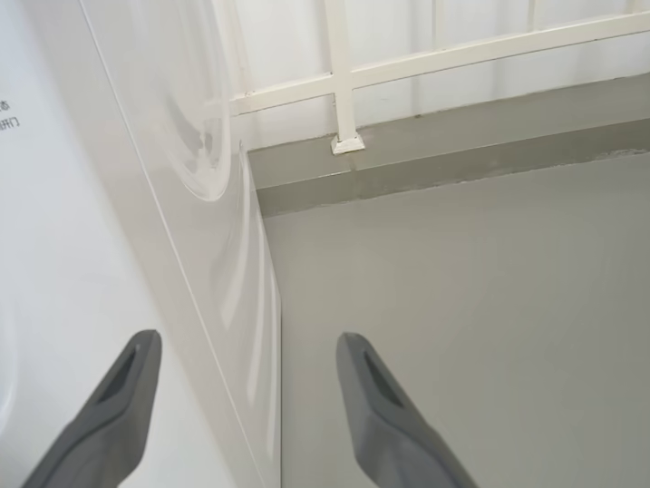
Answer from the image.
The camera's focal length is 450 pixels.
Find the real distance, not the image one, between the surface at column 281, row 327 and the surface at column 144, row 122.
0.518 meters
How far from the camera would you say the surface at column 92, row 140 is?
0.165 meters
What's the range from the camera to the surface at column 281, row 327?
0.701 meters
Tell me how far it is between the surface at column 548, row 325 and the surface at column 92, row 140.
0.633 meters
I'd like the distance from the camera to the surface at column 548, row 325.
0.647 meters
From this vantage point, how far off is the surface at column 11, row 173?
0.158 meters
